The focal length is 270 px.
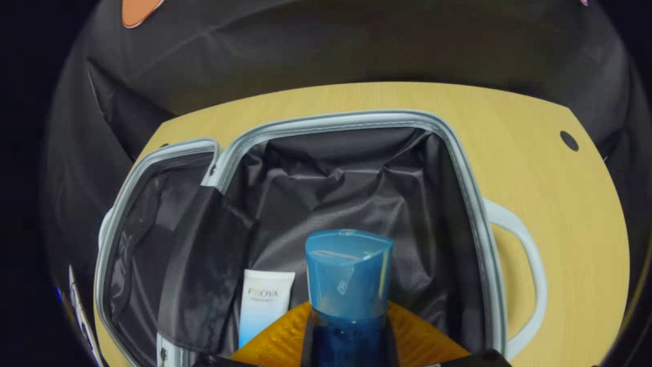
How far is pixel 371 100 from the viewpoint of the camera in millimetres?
420

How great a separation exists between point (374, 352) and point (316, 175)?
0.795 ft

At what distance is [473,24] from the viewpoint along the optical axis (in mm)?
381

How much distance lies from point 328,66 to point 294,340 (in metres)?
0.542

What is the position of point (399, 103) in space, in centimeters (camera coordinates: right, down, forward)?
(11.6, -15.0, 40.5)

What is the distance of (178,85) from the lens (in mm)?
456

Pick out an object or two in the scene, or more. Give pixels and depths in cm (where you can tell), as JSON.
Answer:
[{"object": "translucent blue plastic bottle", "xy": [347, 297], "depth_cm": 9.7}, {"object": "open suitcase", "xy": [476, 217], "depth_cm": 16.4}, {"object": "tube", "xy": [263, 306]}]

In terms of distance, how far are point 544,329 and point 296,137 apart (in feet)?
1.176

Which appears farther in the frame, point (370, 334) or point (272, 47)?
point (272, 47)

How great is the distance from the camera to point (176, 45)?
0.374m

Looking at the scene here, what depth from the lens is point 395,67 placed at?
504 mm

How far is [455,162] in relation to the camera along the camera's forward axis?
203 mm

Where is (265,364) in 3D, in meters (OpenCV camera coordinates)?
(-0.022, 0.069, 0.068)

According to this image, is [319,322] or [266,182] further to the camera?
[266,182]

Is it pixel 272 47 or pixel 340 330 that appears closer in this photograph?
pixel 340 330

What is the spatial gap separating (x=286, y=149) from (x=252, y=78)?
0.299 meters

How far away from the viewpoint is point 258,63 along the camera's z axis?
46.8cm

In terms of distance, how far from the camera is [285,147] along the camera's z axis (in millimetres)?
302
